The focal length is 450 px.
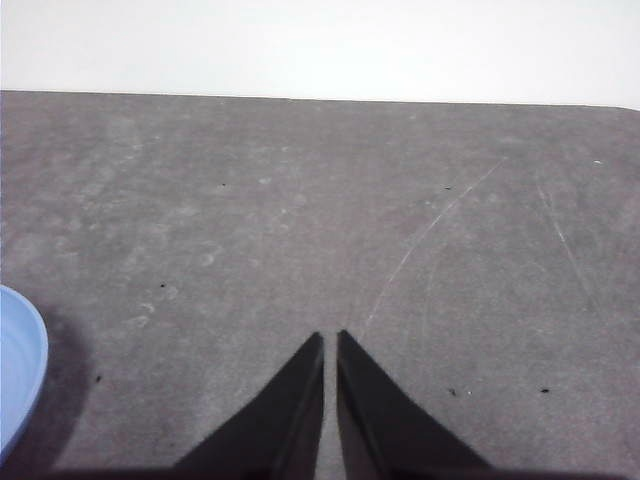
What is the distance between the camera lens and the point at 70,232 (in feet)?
1.212

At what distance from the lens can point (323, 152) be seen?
1.744ft

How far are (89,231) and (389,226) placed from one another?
9.90 inches

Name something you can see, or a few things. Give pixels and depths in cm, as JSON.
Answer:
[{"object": "blue plate", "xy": [20, 365], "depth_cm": 24.5}]

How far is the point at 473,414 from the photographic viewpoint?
0.243 metres

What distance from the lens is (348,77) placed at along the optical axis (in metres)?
0.676

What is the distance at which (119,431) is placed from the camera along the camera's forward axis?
8.92 inches

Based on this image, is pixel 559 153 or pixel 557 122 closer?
pixel 559 153

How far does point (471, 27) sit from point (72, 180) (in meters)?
0.550

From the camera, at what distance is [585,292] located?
33.3cm

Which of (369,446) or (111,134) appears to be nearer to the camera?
(369,446)

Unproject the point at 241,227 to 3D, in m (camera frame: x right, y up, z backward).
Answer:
(-0.074, 0.010, -0.387)

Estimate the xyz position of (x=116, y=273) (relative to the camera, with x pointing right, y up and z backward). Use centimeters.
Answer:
(-15.3, -2.5, -32.9)

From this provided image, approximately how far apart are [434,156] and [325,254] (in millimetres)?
242

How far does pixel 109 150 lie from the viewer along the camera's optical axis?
0.508 m

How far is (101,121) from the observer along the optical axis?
0.583m

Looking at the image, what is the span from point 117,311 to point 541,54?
659mm

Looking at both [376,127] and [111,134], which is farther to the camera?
[376,127]
